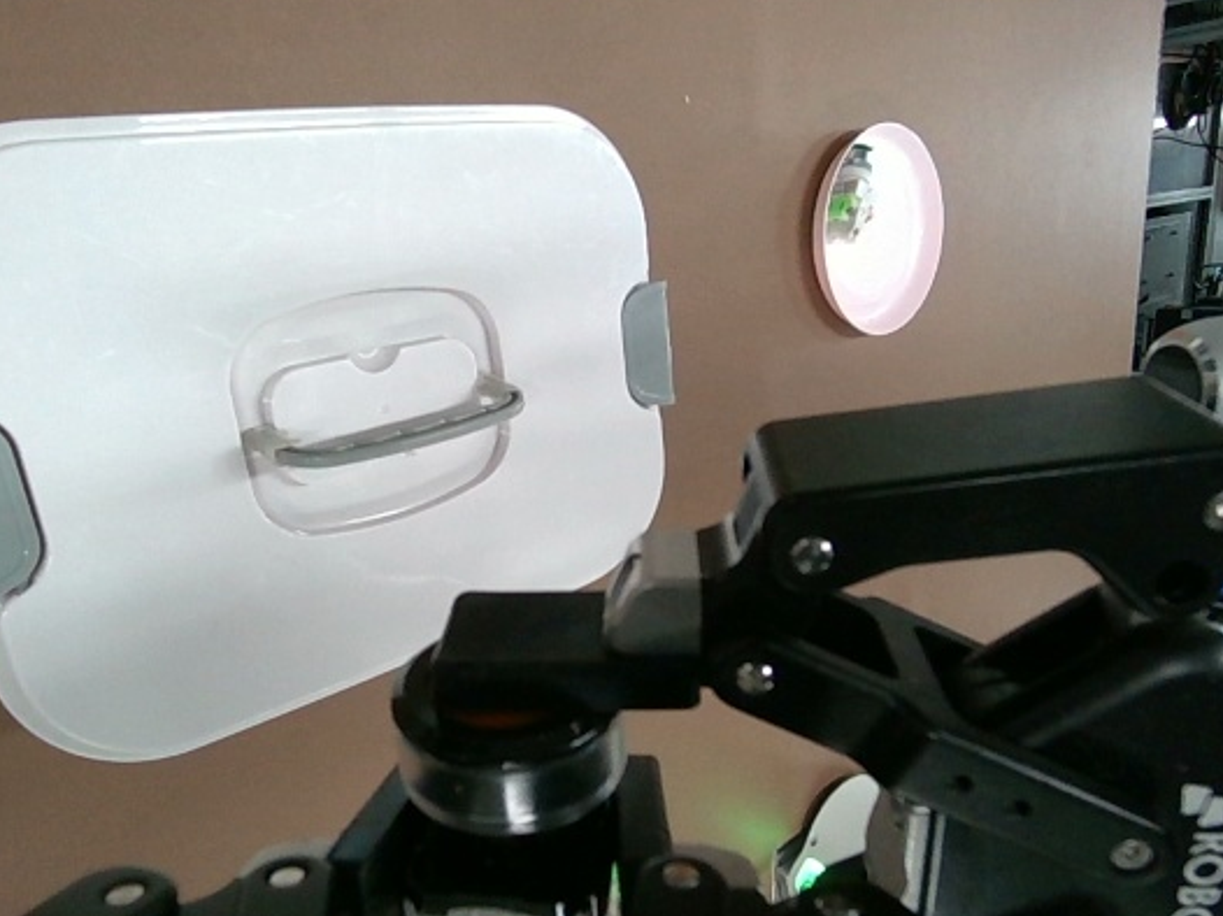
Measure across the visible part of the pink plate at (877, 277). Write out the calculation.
Physical size ≈ 18.3 cm
Edge pixels: (878, 124), (878, 333)
Size in pixels = 333 − 124 = 209 px
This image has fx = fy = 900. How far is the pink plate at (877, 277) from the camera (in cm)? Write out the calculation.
Distance = focal length × physical size / size in pixels = 900 × 18.3 / 209 = 78.8 cm
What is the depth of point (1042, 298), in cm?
106.0
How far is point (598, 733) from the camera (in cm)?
13.7
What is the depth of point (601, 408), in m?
0.46
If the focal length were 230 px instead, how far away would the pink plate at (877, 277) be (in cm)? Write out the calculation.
Distance = focal length × physical size / size in pixels = 230 × 18.3 / 209 = 20.1 cm
